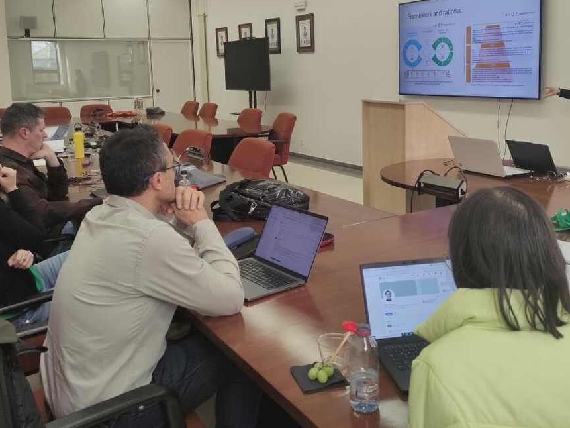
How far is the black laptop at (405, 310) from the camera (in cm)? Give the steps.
Edge pixels: (405, 260), (405, 395)
Real size ~ 33.8 cm
Size in pixels = 395 - 260 = 135 px
Focal length ~ 580 px
Distance from the camera = focal length * real size / size in pixels = 580 * 33.8 / 135 = 145.2 cm
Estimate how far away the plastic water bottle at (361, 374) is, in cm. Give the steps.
Edge pixels: (363, 324), (363, 414)
Real size ~ 19.0 cm
Size in pixels = 414 - 324 = 90 px
Distance from the camera = focal length * real size / size in pixels = 580 * 19.0 / 90 = 122.4 cm
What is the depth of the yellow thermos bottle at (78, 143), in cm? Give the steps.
Edge pixels: (77, 122), (78, 158)
Real size ~ 26.8 cm
Size in pixels = sqrt((78 - 77)**2 + (158 - 122)**2) = 36 px
Distance from the camera = focal length * real size / size in pixels = 580 * 26.8 / 36 = 431.8 cm
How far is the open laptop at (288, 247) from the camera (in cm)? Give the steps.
Edge pixels: (289, 207), (254, 301)
Real size ~ 32.3 cm
Size in pixels = sqrt((289 - 254)**2 + (301 - 207)**2) = 100 px
Distance from the camera = focal length * real size / size in pixels = 580 * 32.3 / 100 = 187.3 cm
